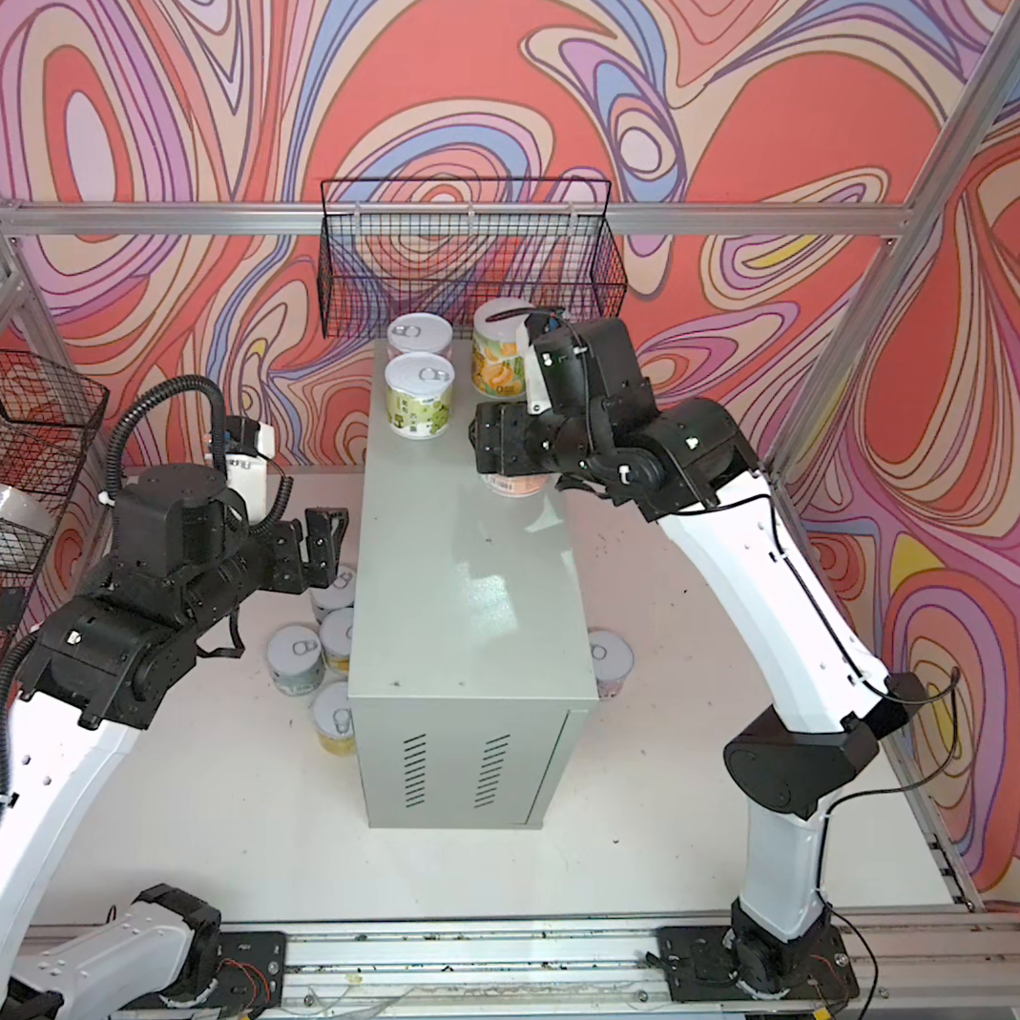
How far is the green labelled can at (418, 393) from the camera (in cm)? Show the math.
True size ≈ 10.0 cm
Edges: (418, 348), (418, 438)
Size in the image = 438 - 348 = 90 px
Focal length ≈ 700 px
Depth = focal length · true size / size in the image = 700 · 10.0 / 90 = 77.8 cm
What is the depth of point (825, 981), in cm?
73.7
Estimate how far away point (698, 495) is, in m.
0.465
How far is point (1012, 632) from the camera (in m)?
0.783
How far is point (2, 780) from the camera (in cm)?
40.0
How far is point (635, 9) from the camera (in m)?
0.780
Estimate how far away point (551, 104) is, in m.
0.846
